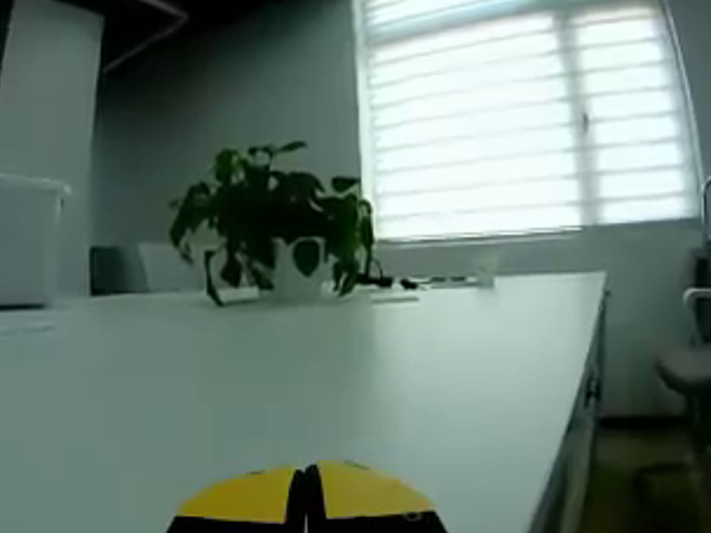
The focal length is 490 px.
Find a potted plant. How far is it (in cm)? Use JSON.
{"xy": [285, 228], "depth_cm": 96.8}
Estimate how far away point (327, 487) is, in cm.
9.5
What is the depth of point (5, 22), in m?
2.80
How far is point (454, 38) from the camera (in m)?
2.63
